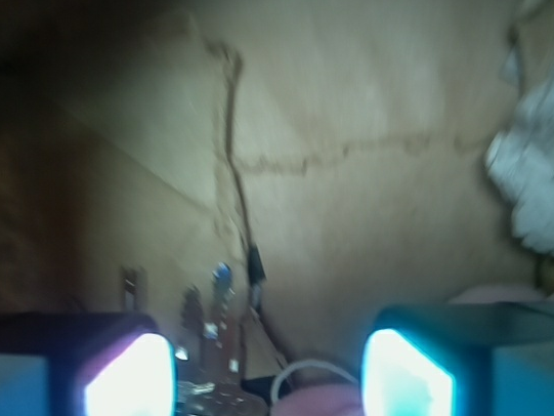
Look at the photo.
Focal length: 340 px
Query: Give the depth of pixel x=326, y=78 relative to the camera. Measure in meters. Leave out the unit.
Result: 0.127
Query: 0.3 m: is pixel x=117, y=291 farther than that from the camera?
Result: no
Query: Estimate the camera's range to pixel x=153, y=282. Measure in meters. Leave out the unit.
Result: 0.137
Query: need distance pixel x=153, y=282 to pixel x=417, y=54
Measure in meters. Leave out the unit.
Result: 0.135
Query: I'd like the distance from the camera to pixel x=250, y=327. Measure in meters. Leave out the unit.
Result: 0.133
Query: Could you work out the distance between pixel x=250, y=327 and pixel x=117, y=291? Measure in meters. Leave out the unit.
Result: 0.060
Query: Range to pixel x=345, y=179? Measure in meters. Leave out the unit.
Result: 0.127
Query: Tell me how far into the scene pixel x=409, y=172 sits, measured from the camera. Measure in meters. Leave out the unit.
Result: 0.124
